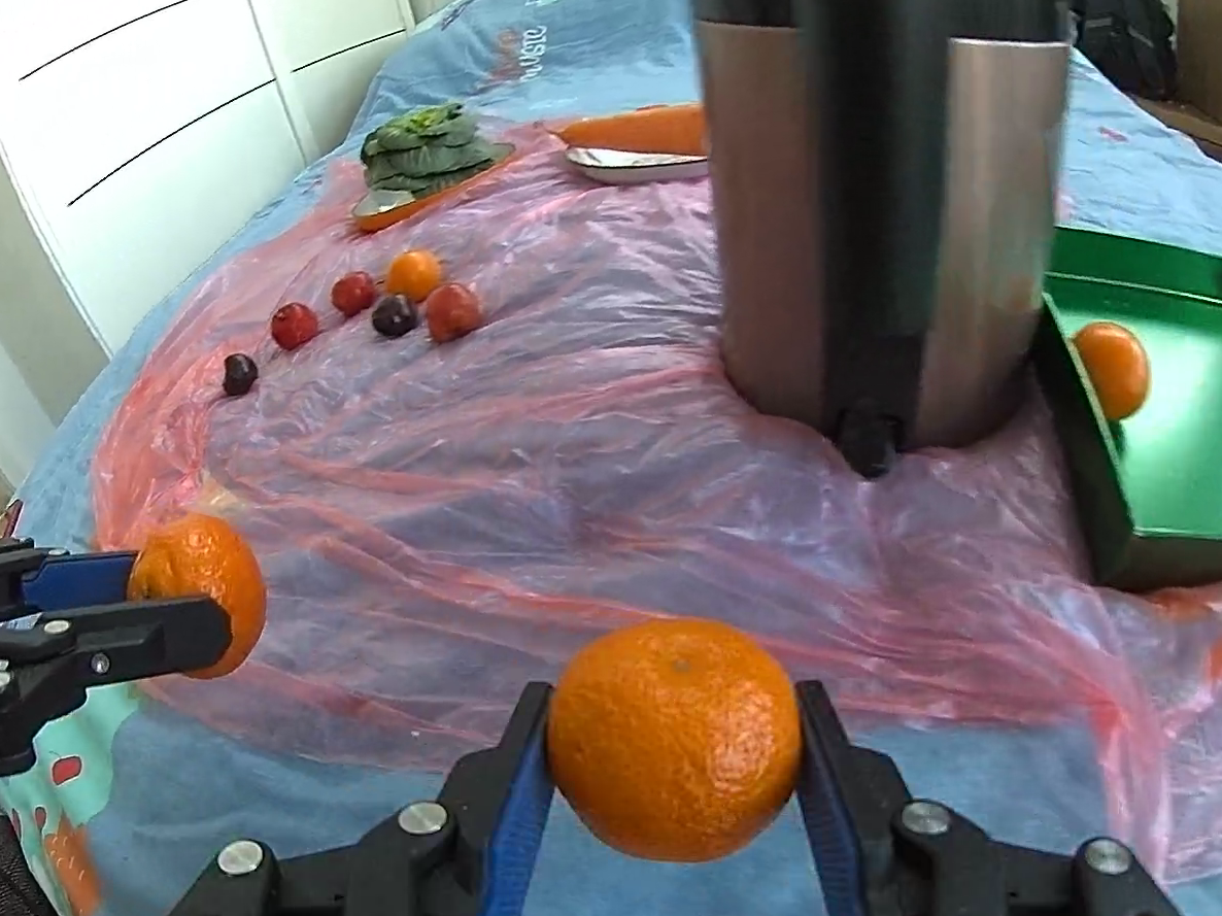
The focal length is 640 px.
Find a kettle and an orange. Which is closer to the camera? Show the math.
Kettle: pixel (934, 136), depth: about 13.7 cm
Orange: pixel (676, 717), depth: about 9.4 cm
Comparison: 9.4 < 13.7
Closer: orange
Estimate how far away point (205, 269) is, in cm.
60.1
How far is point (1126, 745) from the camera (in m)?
0.13
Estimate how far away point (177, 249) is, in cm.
88.2
